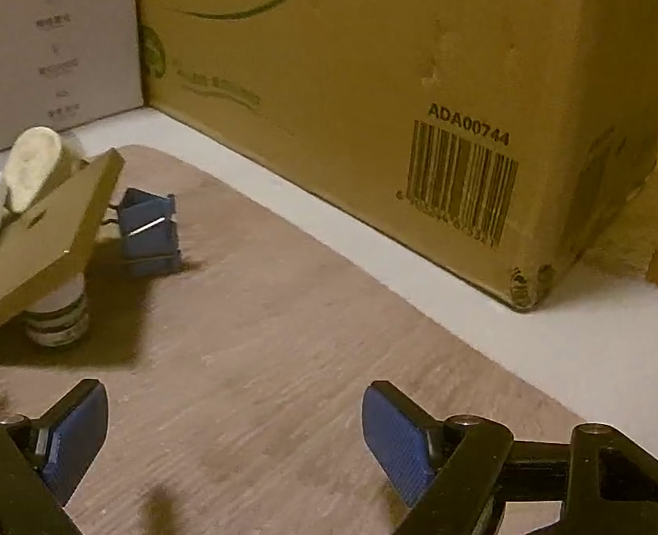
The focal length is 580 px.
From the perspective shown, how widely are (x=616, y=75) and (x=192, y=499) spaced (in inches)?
9.37

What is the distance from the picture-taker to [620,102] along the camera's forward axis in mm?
248

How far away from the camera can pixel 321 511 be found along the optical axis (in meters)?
0.183

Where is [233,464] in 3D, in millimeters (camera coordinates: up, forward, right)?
(-68, 195, -31)

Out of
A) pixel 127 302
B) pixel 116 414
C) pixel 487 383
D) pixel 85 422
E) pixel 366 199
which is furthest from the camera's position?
pixel 366 199

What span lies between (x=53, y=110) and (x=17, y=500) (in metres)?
0.367

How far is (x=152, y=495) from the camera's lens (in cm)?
18.1

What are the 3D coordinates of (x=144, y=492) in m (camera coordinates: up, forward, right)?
(-0.076, 0.181, -0.059)

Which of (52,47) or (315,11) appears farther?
(52,47)

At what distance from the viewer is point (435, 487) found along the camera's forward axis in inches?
3.06

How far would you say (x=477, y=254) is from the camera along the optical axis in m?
0.270

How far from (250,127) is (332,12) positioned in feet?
0.335

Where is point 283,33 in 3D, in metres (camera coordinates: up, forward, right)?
(0.122, 0.293, -0.021)

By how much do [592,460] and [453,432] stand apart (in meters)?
0.028

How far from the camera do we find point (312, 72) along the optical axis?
0.955 feet

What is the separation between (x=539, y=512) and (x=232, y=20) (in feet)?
0.946

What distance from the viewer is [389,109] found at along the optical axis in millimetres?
269

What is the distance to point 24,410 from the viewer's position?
0.655ft

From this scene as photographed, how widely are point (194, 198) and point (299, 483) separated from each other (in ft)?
0.606

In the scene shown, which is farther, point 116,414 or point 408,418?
point 116,414

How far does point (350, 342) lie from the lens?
0.247m

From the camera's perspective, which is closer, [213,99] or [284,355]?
[284,355]

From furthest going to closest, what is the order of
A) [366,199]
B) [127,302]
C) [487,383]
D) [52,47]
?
[52,47], [366,199], [127,302], [487,383]
